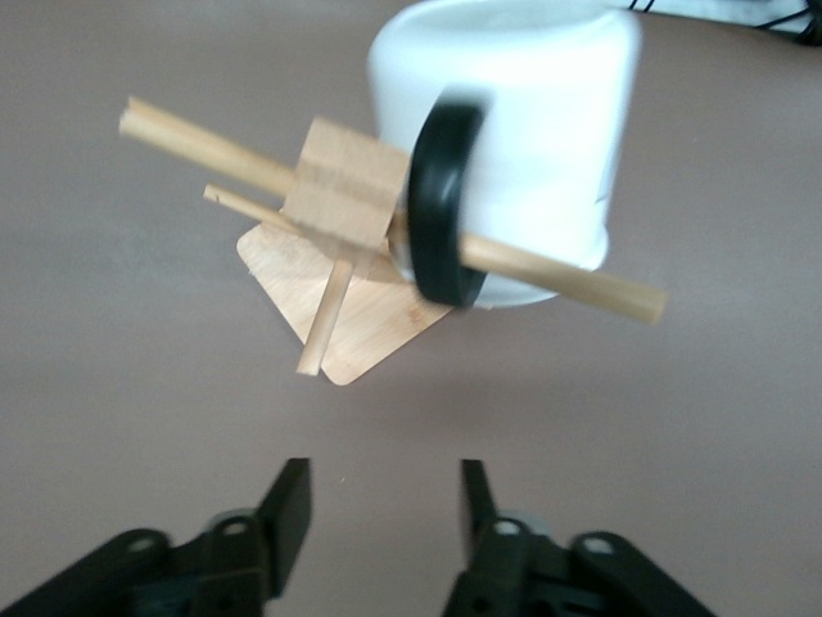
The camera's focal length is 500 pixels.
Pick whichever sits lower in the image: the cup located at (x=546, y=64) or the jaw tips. In the image, the jaw tips appear lower than the cup located at (x=546, y=64).
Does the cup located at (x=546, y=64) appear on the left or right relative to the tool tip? Right, that's it.
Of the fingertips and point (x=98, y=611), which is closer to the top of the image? The fingertips are nearer the top of the image than point (x=98, y=611).
